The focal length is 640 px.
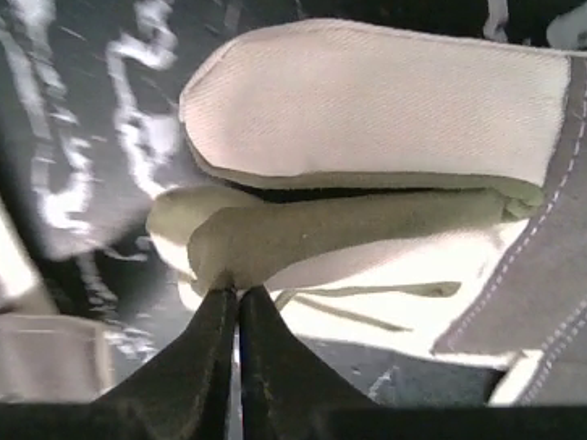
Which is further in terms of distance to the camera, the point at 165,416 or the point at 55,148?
the point at 55,148

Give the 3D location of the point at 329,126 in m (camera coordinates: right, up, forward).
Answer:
(0.011, 0.030, 0.202)

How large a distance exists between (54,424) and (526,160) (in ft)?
0.627

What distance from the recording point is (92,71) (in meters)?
0.209

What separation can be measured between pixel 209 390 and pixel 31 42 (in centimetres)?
16.6

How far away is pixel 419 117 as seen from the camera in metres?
0.197

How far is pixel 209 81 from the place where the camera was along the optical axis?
203 mm

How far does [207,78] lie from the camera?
0.202 metres

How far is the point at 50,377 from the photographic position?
8.95 inches

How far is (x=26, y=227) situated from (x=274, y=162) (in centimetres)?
10.2

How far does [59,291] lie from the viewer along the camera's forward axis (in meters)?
0.249

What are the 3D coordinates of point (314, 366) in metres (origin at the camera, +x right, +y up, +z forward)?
(0.003, -0.021, 0.094)

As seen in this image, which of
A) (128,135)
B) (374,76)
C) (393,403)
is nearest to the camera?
(374,76)

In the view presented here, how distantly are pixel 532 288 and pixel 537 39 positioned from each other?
84mm

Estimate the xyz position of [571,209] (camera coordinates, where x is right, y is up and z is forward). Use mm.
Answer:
(89, 3, 209)

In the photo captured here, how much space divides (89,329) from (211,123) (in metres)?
0.084

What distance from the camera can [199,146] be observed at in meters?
0.213

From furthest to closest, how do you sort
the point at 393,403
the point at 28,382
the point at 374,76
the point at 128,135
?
the point at 393,403, the point at 28,382, the point at 128,135, the point at 374,76

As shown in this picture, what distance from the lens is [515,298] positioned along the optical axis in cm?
22.8

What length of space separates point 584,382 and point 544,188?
3.32 inches

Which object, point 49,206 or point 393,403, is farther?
point 393,403

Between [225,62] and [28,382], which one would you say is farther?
[28,382]

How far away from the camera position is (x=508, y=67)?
0.191m
